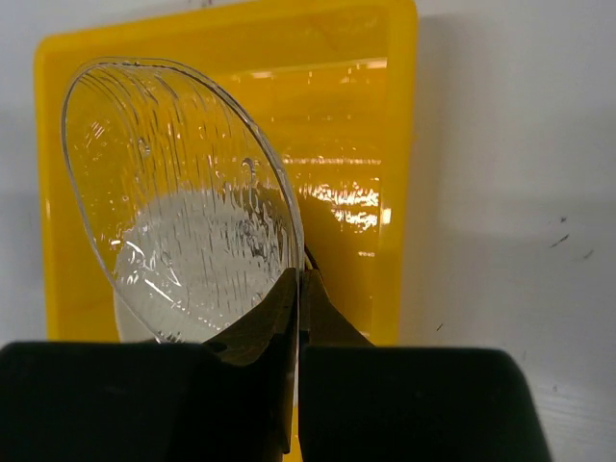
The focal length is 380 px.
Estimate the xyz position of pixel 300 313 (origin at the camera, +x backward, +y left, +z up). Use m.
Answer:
(-0.097, 0.004, -0.022)

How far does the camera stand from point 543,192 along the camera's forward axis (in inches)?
7.87

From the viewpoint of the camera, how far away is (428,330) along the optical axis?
0.751 feet

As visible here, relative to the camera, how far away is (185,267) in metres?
0.192

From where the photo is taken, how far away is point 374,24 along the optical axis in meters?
0.177

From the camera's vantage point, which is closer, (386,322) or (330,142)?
(386,322)

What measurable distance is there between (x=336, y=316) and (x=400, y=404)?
64mm

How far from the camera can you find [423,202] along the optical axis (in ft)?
0.733

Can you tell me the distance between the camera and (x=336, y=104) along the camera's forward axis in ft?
0.770

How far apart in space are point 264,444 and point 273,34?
7.58 inches

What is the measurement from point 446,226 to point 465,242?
0.045ft

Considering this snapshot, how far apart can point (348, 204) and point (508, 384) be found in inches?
8.20

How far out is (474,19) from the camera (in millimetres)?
204

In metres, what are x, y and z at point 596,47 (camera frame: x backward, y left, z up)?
(-0.186, -0.139, 0.090)

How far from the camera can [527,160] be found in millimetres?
201

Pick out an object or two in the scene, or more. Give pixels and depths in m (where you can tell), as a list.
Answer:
- clear glass plate [178, 197]
- bin [356, 115]: 0.231 m

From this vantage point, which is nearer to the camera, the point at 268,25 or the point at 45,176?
the point at 268,25

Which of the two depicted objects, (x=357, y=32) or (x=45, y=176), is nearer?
(x=357, y=32)
